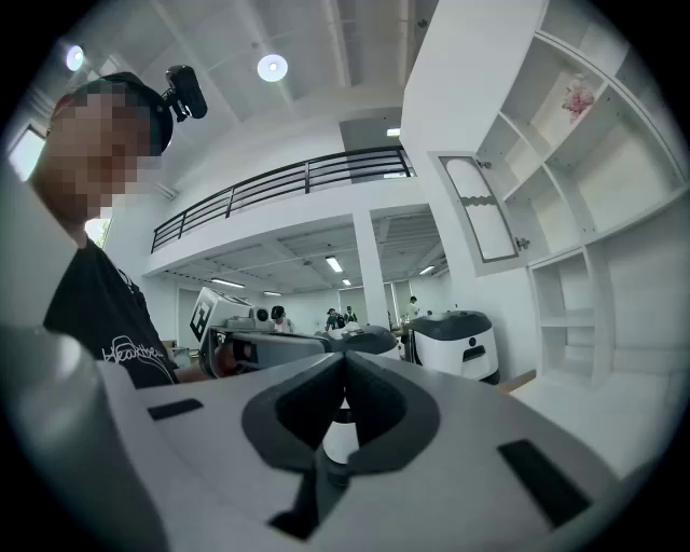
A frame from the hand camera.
### Tell me the distance from the viewpoint to point <272, 199>.
8.0 feet

### Tell me the distance from the viewpoint to point <322, 288>.
17.4 feet

### Tell me the distance from the viewpoint to point <212, 249>.
7.5 feet

### Tell me the distance from the viewpoint to point <452, 174>.
2.0 feet

### Tell me the distance from the viewpoint to point <332, 265>.
12.2 feet

